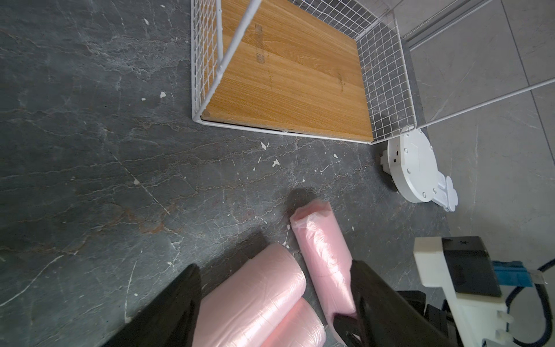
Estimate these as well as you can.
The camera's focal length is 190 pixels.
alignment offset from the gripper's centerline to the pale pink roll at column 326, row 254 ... 5 centimeters right, 8 centimeters down
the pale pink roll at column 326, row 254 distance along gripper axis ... 8 centimeters
